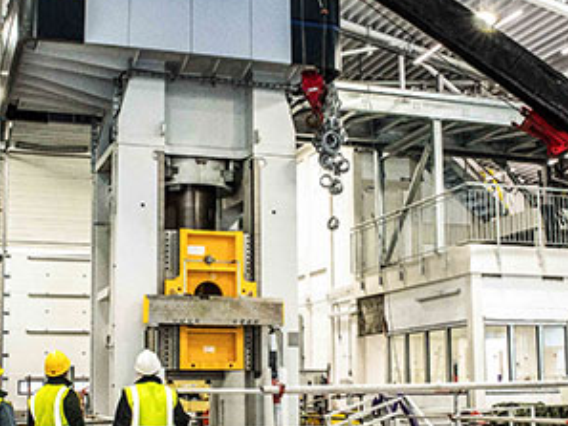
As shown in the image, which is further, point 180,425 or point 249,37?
point 249,37

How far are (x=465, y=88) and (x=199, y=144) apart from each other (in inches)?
507

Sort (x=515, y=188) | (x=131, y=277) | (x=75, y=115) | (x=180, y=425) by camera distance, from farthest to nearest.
(x=515, y=188) → (x=75, y=115) → (x=131, y=277) → (x=180, y=425)

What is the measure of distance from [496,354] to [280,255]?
9.70 meters

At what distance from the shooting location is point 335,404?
77.8 ft

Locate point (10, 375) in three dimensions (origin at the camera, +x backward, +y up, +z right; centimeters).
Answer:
(-2396, -385, -648)

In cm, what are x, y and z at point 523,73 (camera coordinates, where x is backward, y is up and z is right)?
(-1122, 152, 260)

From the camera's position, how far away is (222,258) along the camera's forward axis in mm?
12175

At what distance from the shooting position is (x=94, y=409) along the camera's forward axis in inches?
523

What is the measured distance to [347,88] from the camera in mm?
20261

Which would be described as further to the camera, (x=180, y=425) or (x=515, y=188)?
(x=515, y=188)

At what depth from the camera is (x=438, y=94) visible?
21621 millimetres

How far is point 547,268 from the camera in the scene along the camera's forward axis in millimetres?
20704

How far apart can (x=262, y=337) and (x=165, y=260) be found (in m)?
1.47

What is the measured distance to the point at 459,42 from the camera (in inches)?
450

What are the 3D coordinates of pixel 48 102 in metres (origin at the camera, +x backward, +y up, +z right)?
(-13.49, 1.49, -3.15)

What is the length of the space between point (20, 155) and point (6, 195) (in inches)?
43.9

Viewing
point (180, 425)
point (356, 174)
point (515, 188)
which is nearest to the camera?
point (180, 425)

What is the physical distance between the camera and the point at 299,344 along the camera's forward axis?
12.4 metres

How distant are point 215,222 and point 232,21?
8.43ft

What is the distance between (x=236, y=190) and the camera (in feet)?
42.8

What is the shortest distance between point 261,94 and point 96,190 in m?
2.80

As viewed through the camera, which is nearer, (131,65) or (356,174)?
(131,65)
